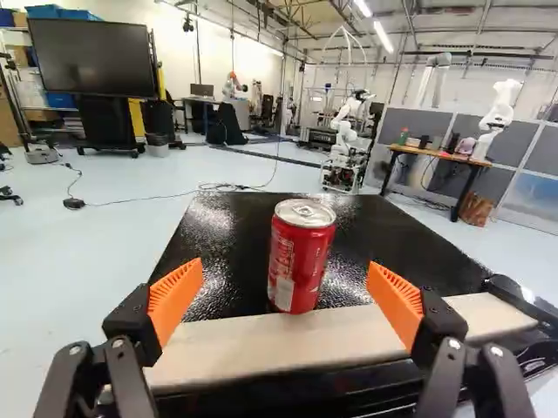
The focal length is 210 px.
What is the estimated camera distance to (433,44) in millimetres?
6086

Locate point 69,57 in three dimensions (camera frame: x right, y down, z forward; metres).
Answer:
(-2.891, -2.153, 2.629)

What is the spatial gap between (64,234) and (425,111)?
13.234 ft

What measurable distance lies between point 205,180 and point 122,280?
1.93 metres

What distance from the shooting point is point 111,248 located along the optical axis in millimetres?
1458

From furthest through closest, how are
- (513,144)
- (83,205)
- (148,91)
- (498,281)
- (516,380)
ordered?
(148,91), (513,144), (83,205), (498,281), (516,380)

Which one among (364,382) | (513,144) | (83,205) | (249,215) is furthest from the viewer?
(513,144)

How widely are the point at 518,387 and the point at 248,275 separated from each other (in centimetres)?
26.0

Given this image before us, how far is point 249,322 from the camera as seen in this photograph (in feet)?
0.75

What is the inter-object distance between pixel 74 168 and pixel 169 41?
4516 mm

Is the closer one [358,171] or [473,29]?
[358,171]

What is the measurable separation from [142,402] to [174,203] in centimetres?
240.2

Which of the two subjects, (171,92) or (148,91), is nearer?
(148,91)

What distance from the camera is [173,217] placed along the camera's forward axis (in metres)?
1.94

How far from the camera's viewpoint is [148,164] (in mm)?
3357

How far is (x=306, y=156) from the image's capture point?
5.12 m

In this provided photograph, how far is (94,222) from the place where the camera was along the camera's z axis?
1.73m

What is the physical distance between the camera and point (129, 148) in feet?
11.44

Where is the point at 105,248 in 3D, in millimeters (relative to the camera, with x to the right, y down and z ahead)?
(-1272, 206, 1450)

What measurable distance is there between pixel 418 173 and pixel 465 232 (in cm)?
110.1

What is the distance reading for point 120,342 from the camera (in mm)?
101

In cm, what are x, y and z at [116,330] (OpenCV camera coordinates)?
(-8.4, 5.5, 10.1)

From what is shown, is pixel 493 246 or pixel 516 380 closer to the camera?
pixel 516 380
